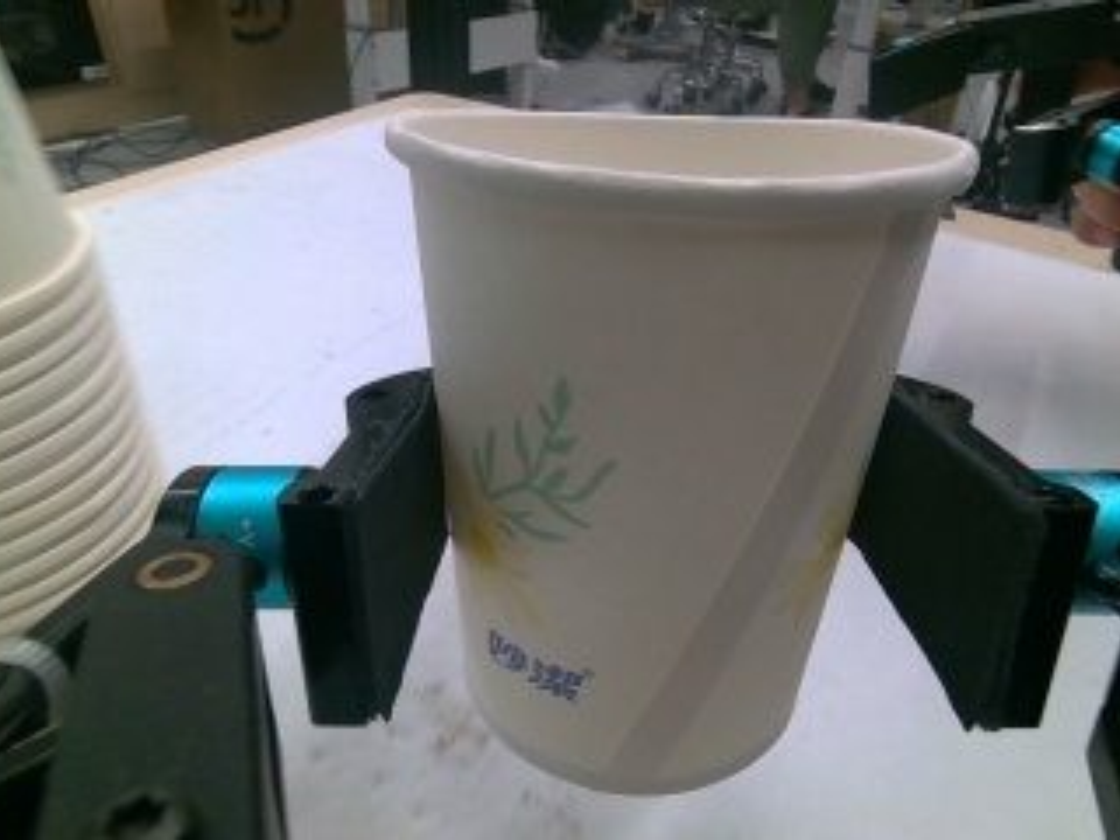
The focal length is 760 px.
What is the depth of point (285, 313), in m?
0.31
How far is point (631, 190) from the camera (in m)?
0.06
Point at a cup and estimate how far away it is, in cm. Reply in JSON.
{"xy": [677, 260], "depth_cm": 6.5}
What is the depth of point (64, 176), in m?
2.04
